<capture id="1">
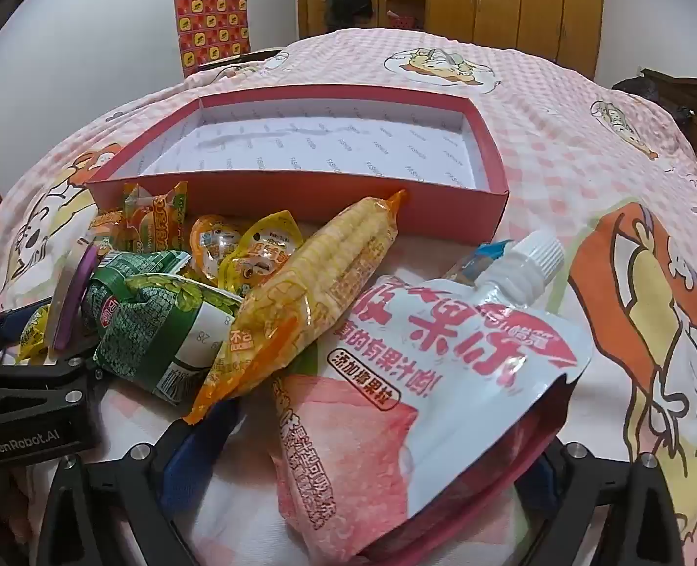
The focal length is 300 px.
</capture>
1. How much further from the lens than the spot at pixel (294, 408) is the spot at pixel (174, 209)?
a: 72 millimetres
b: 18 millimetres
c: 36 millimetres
a
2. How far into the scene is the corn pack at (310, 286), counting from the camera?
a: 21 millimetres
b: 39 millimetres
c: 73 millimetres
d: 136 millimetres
c
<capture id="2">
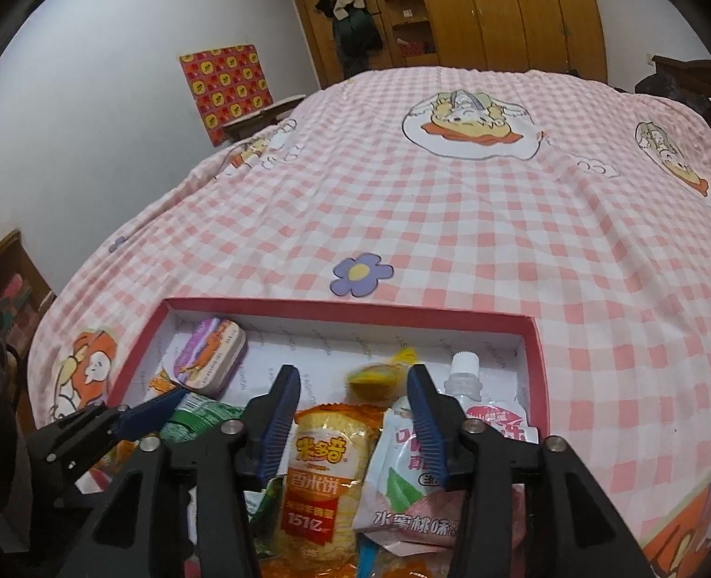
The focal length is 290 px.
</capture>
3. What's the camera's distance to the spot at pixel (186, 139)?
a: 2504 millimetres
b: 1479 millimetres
b
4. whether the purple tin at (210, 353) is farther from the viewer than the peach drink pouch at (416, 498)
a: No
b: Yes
b
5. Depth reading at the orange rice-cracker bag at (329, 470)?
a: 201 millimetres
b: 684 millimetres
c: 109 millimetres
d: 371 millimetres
c
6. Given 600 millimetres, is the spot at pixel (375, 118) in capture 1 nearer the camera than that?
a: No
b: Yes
b
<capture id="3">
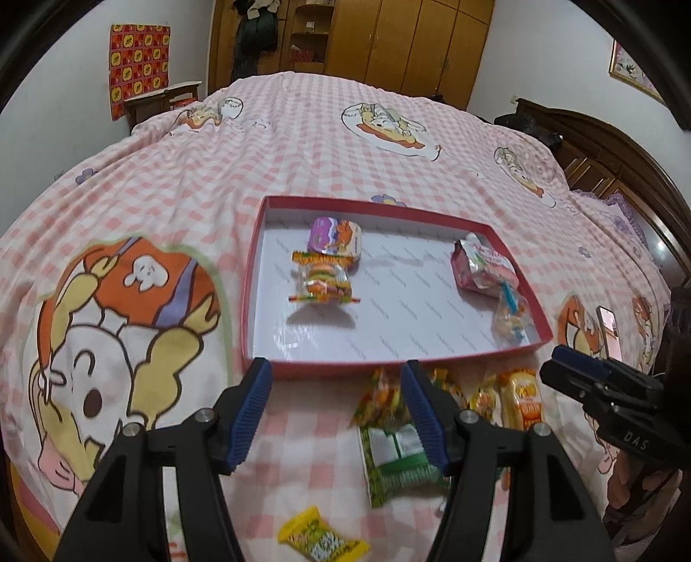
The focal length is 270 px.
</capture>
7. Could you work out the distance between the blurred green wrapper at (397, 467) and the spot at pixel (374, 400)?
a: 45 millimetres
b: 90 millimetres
a
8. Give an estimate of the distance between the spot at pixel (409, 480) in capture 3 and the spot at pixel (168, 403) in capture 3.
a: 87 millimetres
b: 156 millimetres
b
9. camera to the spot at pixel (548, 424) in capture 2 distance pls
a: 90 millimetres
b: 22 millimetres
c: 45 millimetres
a
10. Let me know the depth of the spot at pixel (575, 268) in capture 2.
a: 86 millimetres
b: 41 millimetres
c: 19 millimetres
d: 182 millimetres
d
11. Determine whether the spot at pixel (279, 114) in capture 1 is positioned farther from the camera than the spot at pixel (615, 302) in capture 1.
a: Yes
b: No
a
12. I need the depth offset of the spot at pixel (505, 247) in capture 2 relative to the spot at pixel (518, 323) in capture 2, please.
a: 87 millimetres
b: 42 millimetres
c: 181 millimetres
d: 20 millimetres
a
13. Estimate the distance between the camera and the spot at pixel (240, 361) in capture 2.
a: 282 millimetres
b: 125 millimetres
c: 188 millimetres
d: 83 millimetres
c
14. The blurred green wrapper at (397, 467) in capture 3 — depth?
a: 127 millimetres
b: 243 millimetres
a
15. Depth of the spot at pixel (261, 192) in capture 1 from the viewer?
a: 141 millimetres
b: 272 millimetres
a
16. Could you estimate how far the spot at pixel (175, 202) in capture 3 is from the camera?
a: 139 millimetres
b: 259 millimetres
b
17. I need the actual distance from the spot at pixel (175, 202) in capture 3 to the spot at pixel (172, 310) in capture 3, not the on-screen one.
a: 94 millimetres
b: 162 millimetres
b
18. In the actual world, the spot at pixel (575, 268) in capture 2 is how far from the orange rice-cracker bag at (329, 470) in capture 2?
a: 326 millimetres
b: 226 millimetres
b
